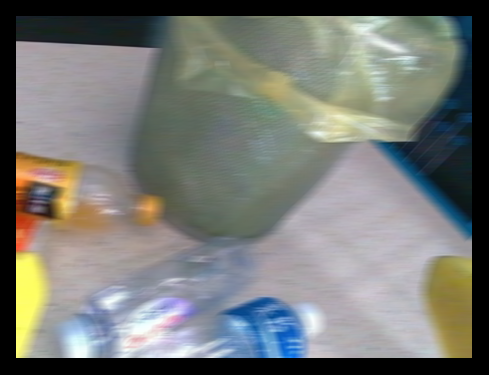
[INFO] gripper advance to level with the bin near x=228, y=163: 22.3 cm
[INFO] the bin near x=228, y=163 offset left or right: left 0.5 cm
